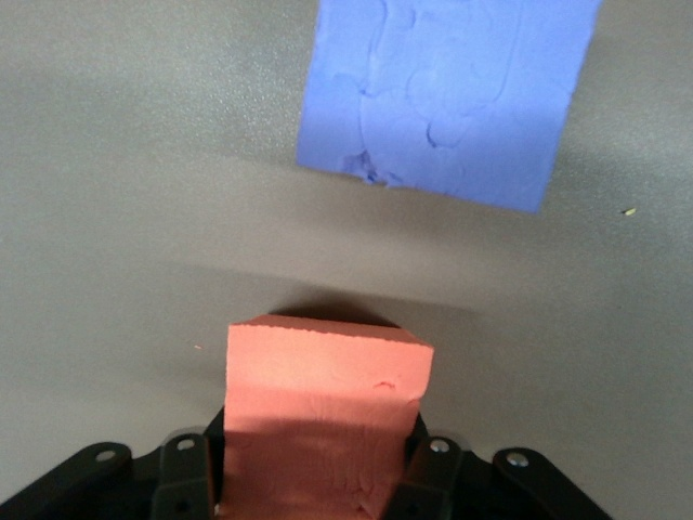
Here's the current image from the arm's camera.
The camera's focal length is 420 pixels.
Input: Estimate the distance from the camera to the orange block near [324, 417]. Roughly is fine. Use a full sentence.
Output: Looking through the camera, the orange block near [324, 417] is about 12 centimeters away.
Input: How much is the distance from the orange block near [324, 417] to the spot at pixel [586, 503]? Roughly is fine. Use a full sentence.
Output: In the real scene, the orange block near [324, 417] and the spot at pixel [586, 503] are separated by 6 centimeters, point to point.
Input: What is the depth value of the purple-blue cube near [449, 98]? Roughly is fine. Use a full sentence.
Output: The camera sees the purple-blue cube near [449, 98] at a depth of 10 centimeters.
